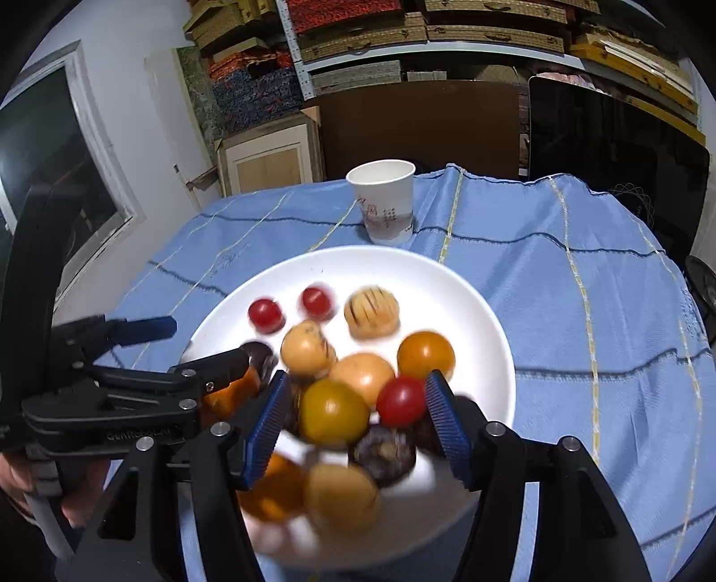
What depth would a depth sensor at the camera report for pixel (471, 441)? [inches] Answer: 2.8
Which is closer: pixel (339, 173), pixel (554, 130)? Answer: pixel (554, 130)
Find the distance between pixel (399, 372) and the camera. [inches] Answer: 6.8
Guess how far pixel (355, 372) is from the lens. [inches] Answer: 6.6
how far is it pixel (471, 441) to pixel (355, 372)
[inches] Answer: 4.1
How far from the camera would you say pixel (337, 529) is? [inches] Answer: 4.0
